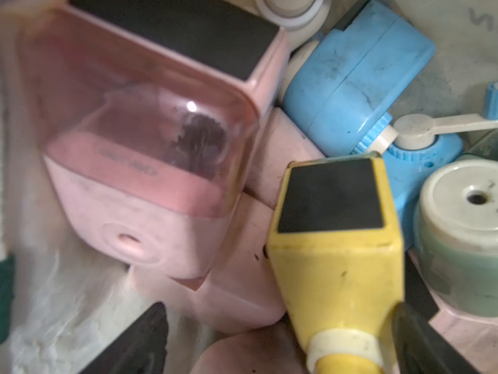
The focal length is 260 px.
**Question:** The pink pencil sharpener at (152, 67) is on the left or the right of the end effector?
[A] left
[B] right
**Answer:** A

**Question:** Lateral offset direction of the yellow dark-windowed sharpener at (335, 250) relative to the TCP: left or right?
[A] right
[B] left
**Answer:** A

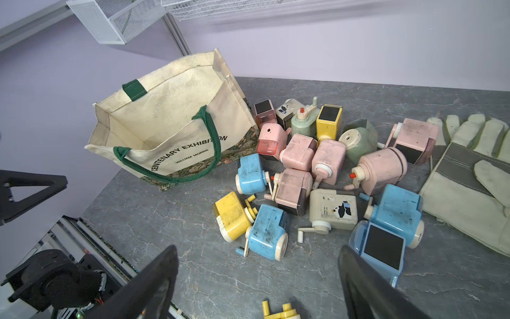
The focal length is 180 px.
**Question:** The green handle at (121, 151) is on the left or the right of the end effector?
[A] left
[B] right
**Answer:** A

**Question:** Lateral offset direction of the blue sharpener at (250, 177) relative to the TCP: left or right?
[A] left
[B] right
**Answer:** A

